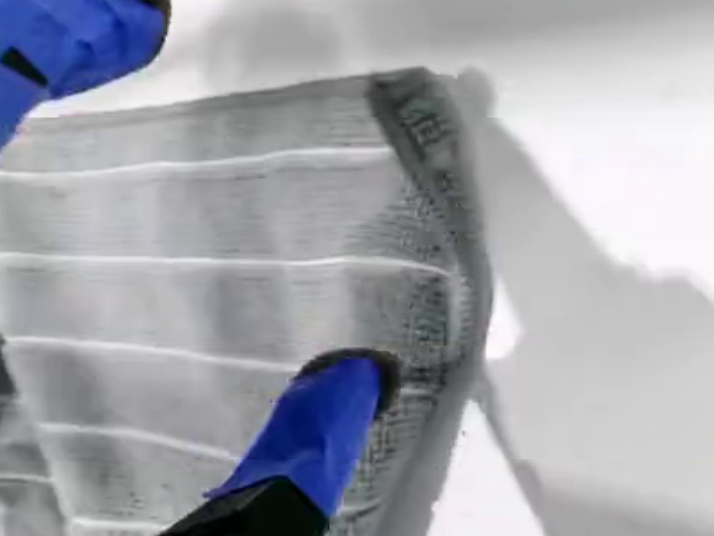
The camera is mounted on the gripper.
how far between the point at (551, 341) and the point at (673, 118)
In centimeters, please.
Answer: 4.6cm
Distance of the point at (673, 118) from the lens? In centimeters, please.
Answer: 13.0cm
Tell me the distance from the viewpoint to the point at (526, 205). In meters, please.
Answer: 0.149m
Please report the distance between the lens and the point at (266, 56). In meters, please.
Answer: 0.186m
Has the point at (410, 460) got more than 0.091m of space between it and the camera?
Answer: yes
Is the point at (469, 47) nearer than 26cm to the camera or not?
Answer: yes
